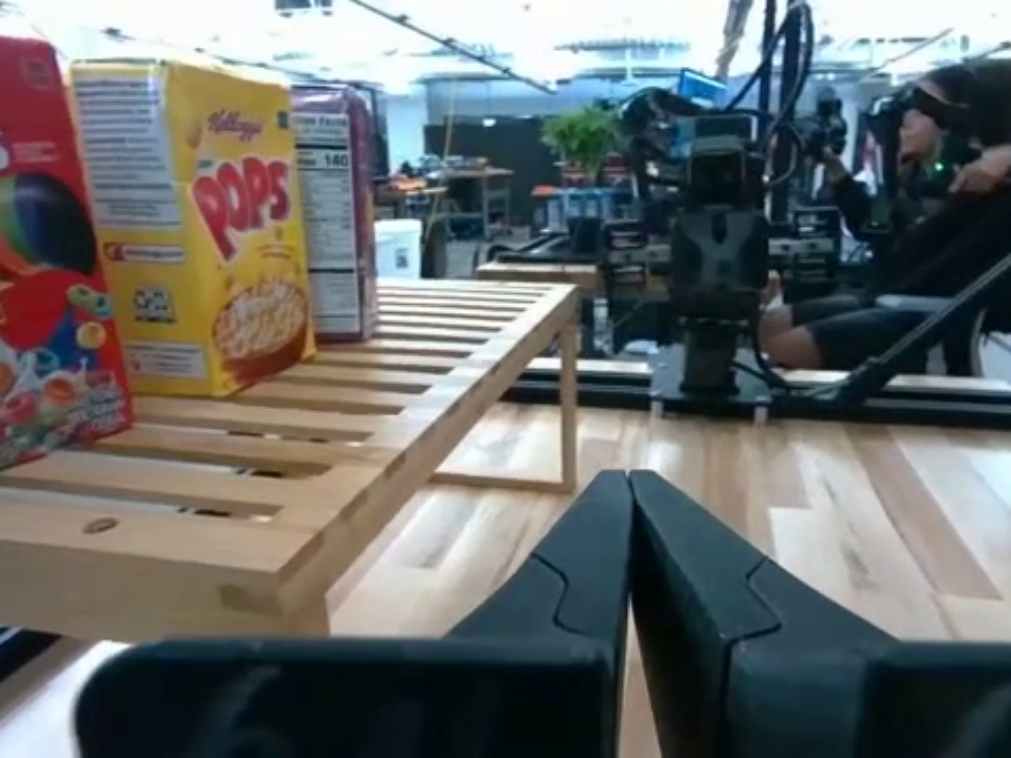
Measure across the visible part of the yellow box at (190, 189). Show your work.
Real span ≈ 11.8 cm
Edges: (177, 64), (213, 395)
Span in pixels = √((213 − 177)² + (395 − 64)²) = 333 px
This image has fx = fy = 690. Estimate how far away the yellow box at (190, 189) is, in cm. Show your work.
Depth = focal length × real span / span in pixels = 690 × 11.8 / 333 = 24.5 cm
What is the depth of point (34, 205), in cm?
20.0
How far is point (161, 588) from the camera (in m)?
0.160
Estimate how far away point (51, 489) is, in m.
0.197
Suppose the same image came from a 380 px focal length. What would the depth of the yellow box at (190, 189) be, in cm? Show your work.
Depth = focal length × real span / span in pixels = 380 × 11.8 / 333 = 13.5 cm
